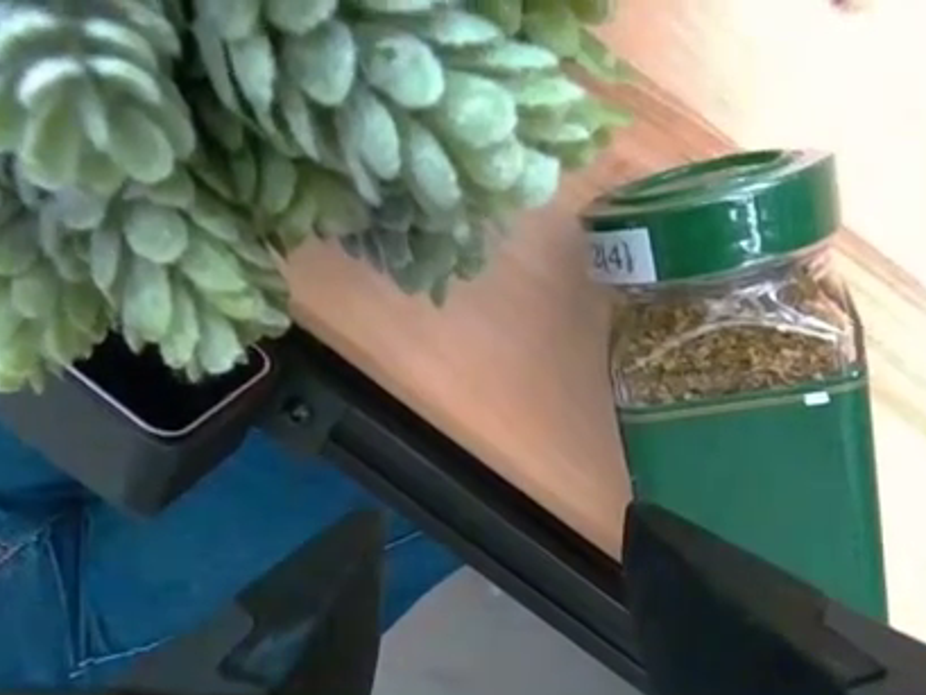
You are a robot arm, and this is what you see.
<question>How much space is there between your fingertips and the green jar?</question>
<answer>4.9 centimeters</answer>
